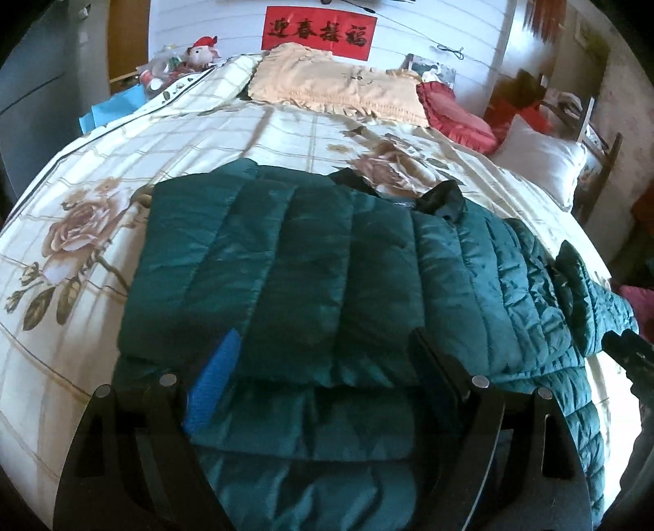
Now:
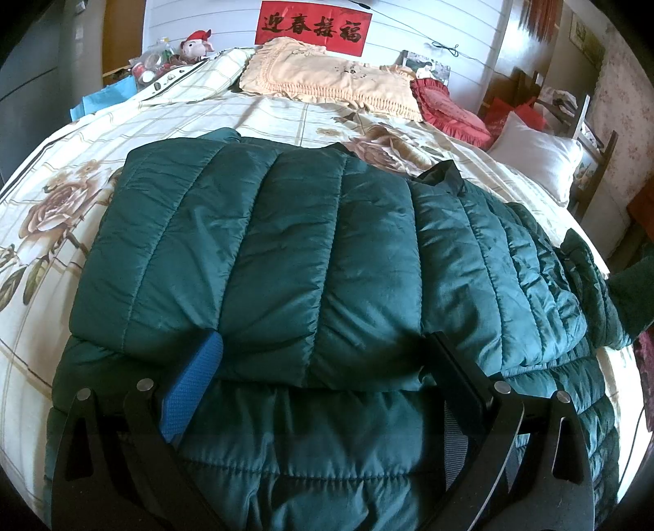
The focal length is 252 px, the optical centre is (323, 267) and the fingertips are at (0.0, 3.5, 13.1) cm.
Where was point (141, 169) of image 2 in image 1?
[174, 208]
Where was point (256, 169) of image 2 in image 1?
[277, 206]
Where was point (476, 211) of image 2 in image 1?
[469, 239]
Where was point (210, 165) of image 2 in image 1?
[236, 204]
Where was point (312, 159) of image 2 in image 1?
[326, 198]
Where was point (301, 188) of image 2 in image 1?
[318, 227]
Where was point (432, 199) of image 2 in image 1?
[431, 230]
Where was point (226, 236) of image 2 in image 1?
[256, 267]
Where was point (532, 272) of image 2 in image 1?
[519, 292]
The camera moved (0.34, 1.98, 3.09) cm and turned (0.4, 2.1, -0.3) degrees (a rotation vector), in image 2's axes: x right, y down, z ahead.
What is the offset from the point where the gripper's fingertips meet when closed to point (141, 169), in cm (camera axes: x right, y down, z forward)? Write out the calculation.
Match in image 1: (174, 208)
Lens distortion: too large to triangulate
Depth by eye ≈ 13.8 cm
Right of the camera ≈ -13.3 cm
Down from the camera ≈ -7.2 cm
From the fingertips = (right, down, depth) - fingertips = (-13.3, -7.2, 13.8) - (0.0, 3.5, 13.1) = (-13.3, -10.7, 0.7) cm
Between the fingers? no
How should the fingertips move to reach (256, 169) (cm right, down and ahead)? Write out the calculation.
Match in image 1: (277, 206)
Lens distortion: too large to triangulate
Depth by eye ≈ 15.4 cm
Right of the camera ≈ -4.4 cm
Down from the camera ≈ -6.5 cm
From the fingertips = (right, down, depth) - fingertips = (-4.4, -6.5, 15.4) - (0.0, 3.5, 13.1) = (-4.4, -10.0, 2.3) cm
Between the fingers? no
